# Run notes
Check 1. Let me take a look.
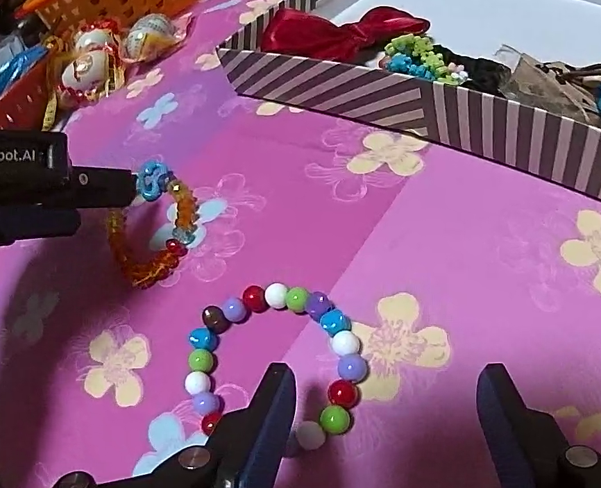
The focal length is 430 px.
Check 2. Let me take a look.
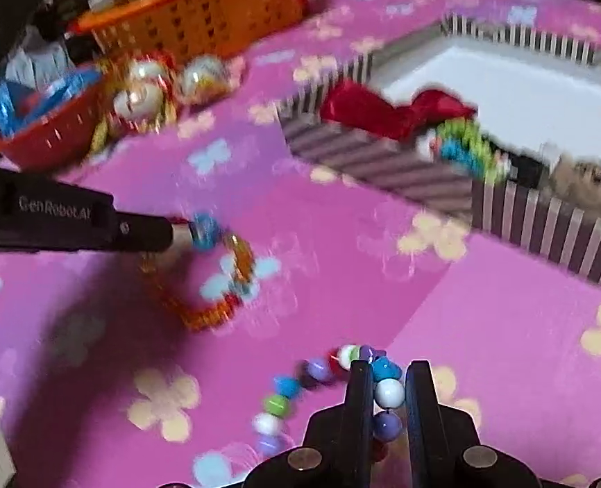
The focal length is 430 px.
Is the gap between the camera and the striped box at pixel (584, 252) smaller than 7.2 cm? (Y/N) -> N
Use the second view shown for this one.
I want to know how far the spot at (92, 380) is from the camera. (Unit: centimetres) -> 20.1
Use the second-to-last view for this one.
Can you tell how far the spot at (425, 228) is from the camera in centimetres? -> 16.5
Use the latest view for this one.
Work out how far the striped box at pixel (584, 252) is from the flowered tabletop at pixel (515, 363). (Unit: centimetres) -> 6.0
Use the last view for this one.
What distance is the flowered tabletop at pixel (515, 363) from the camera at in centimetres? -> 15.3
